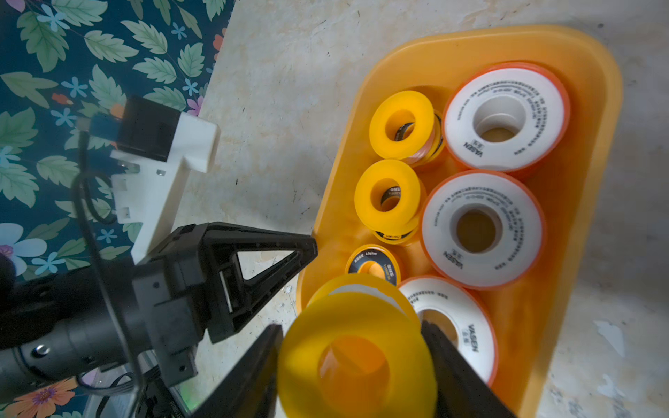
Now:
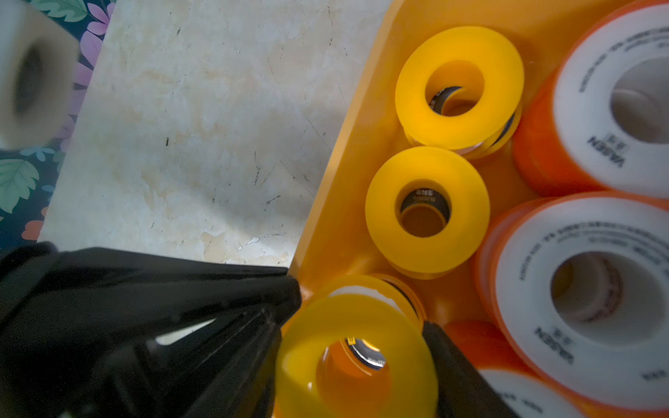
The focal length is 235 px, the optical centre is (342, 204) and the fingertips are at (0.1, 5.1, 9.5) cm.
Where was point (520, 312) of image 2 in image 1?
[435, 244]
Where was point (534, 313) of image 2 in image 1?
[442, 243]
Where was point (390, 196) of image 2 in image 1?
[367, 190]
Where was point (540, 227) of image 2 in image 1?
[442, 195]
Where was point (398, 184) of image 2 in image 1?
[372, 183]
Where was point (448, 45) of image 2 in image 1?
[395, 102]
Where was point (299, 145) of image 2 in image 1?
[321, 173]
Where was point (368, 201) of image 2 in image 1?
[355, 195]
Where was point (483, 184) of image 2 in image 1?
[416, 176]
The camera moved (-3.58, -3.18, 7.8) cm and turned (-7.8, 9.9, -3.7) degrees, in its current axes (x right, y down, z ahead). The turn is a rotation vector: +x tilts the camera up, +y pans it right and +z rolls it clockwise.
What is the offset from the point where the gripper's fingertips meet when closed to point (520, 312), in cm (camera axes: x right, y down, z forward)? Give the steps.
Match in image 1: (435, 244)
Lens distortion: small
With the camera's turn undone = (435, 244) rotated by (7.8, -9.9, 3.7) degrees = (388, 215)
Shift in x = 388 - 520 = -132 px
Pixels from centre = 388 - 342 = 46 px
Depth = (focal length * move right - pixels from centre * move ahead) / shift = (235 * (-3.58) - 46 * 7.8) / (-132) = (-841.3 - 358.8) / (-132) = -1200.1 / (-132) = 9.1 cm
Right of the camera ≈ 6.9 cm
Down from the camera ≈ 3.9 cm
From the fingertips = (right, down, depth) - fingertips = (6.9, 3.9, 9.1) - (0.1, 5.1, 9.5) = (6.8, -1.2, -0.4) cm
Would the fingertips close on that exact spot? no
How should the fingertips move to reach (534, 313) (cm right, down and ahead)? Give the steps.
Match in image 1: (442, 243)
Lens distortion: small
With the camera's turn undone = (442, 243) rotated by (7.8, -9.9, 3.7) degrees = (394, 214)
Shift in x = 394 - 534 = -140 px
Pixels from centre = 394 - 342 = 52 px
Depth = (focal length * move right - pixels from centre * move ahead) / shift = (235 * (-3.58) - 52 * 7.8) / (-140) = (-841.3 - 405.6) / (-140) = -1246.9 / (-140) = 8.9 cm
Right of the camera ≈ 7.3 cm
Down from the camera ≈ 3.9 cm
From the fingertips = (right, down, depth) - fingertips = (7.3, 3.9, 8.9) - (0.1, 5.1, 9.5) = (7.2, -1.2, -0.6) cm
Would the fingertips close on that exact spot? no
